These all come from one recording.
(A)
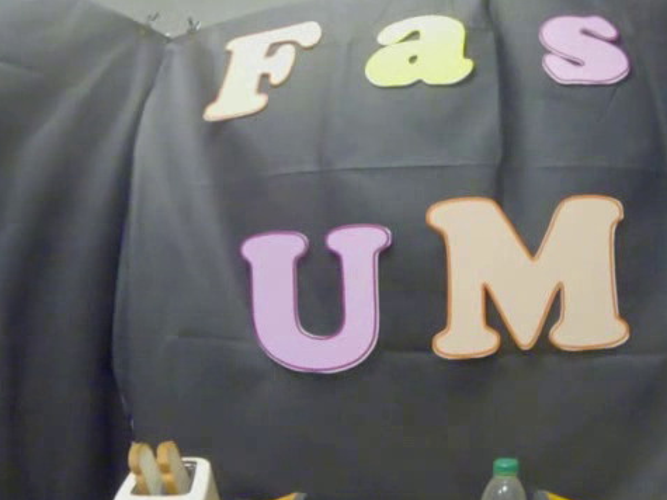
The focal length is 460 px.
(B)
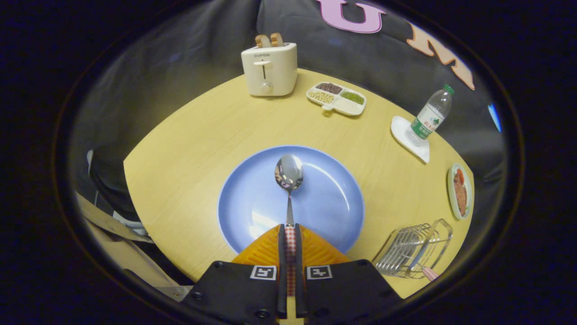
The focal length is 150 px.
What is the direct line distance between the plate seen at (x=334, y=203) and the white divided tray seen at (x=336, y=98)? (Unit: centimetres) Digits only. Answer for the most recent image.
31.3
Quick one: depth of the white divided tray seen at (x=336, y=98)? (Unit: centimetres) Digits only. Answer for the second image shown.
34.6
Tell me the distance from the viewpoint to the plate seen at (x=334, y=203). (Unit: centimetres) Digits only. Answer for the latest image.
20.9
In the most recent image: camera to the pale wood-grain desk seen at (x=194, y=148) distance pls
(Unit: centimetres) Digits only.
28.1
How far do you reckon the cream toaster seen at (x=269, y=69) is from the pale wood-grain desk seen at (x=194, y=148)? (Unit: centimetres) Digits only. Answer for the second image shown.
27.8
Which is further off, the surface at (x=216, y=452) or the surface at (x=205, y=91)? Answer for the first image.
surface at (x=205, y=91)
